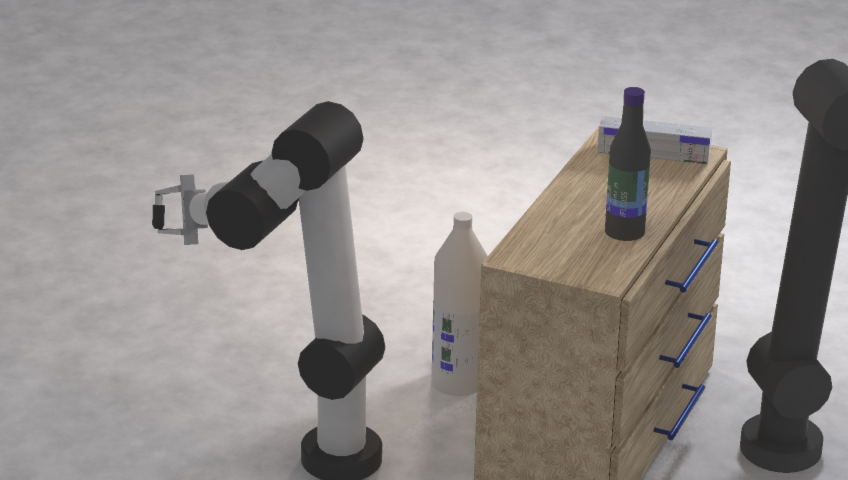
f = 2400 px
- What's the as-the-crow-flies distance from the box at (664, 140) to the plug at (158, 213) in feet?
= 2.6
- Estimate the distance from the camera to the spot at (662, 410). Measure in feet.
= 12.3
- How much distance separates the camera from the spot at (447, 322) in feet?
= 12.7
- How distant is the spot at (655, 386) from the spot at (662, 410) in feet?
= 0.3
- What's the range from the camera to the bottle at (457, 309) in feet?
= 12.6
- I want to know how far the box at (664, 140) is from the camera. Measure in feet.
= 12.4
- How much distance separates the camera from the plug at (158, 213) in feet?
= 12.1
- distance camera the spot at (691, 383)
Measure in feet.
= 12.7
